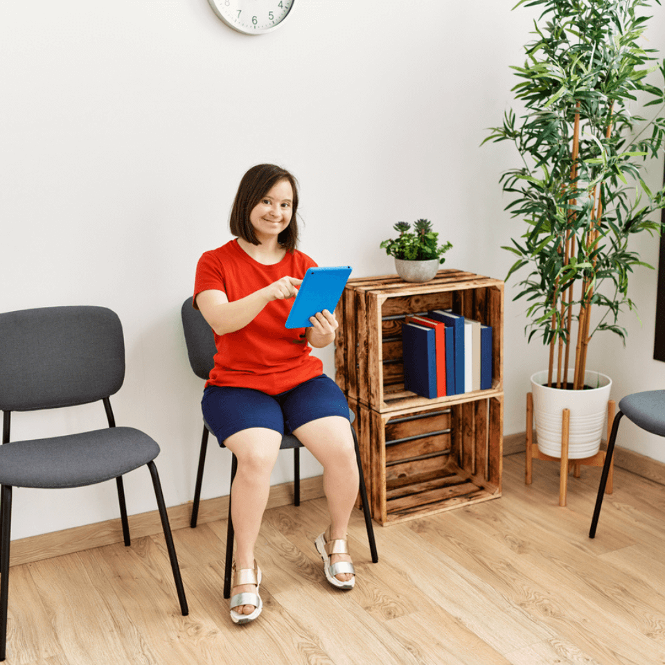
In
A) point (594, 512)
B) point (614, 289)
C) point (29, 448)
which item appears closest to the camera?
point (29, 448)

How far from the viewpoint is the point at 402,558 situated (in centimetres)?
230

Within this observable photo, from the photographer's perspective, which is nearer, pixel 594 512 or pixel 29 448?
pixel 29 448

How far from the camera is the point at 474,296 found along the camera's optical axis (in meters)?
2.78

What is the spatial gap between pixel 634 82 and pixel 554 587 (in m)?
1.69

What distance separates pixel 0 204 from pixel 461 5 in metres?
1.77

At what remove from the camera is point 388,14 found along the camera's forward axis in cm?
256

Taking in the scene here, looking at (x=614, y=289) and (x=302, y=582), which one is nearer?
(x=302, y=582)

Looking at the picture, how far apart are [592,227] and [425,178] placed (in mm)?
643

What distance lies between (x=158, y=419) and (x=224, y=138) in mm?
986

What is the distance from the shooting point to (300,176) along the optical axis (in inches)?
99.7

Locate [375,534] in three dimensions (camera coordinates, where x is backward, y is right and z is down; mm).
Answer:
(-2475, 148, 700)

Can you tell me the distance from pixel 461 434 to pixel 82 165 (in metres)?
1.75

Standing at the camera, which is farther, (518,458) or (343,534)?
(518,458)

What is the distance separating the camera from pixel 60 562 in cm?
234

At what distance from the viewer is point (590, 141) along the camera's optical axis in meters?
2.44

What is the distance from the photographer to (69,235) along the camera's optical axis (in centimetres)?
226

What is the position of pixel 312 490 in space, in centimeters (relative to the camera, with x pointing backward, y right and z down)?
(-276, -8, 61)

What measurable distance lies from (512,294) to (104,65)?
179 cm

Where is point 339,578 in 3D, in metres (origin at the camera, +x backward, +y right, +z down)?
(-2.10, 0.02, 0.72)

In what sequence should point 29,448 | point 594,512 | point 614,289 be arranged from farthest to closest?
point 614,289 > point 594,512 > point 29,448

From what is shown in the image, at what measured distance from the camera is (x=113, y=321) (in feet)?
7.39

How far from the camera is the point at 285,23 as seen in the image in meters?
2.39
